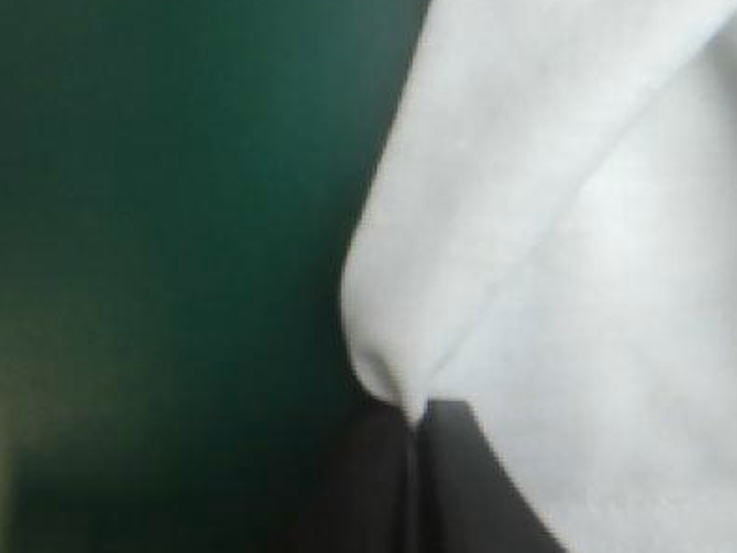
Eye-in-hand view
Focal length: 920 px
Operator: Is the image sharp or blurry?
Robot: somewhat blurry
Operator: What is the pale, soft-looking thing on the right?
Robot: white fabric
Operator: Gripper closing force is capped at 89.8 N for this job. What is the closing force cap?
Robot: 89.8 N
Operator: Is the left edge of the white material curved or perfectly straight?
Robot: curved
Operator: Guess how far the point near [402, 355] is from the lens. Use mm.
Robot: 118
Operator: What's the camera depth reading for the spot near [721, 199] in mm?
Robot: 124
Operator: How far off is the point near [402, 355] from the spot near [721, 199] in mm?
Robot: 49
